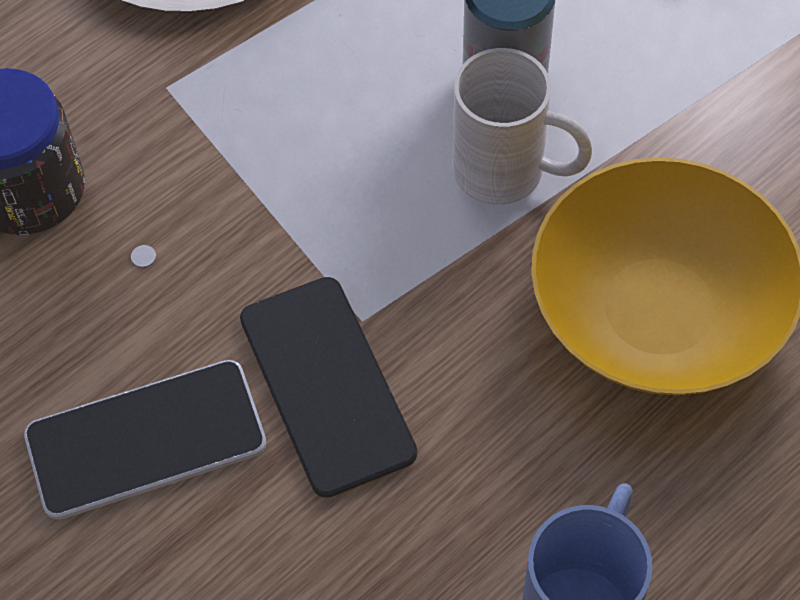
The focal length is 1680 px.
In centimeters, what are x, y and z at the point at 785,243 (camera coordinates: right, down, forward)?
(27.3, -4.0, 118.9)

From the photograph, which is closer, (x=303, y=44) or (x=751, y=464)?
(x=751, y=464)

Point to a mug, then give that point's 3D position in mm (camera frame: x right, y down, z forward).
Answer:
(513, 147), at (81, -109, 1200)

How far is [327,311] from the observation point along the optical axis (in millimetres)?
1214

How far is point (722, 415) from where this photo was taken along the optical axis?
46.37 inches

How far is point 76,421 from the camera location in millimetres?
1175

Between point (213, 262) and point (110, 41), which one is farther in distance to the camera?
point (110, 41)

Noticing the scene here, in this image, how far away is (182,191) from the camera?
127.6cm

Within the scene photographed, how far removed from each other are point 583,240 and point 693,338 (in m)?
0.107

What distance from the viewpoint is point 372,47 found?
1.339m

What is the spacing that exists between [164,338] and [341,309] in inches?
5.11

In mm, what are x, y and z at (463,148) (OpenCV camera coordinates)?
(46, -110, 1223)

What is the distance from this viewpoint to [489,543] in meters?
1.134

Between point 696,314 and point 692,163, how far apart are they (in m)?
0.109

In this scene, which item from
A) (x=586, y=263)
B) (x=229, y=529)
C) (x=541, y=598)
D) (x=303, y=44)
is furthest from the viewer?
(x=303, y=44)

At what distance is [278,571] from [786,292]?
15.88 inches

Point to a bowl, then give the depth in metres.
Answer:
(667,276), 1.228 metres

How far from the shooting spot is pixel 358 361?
1.194 m

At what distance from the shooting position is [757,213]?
120.7cm
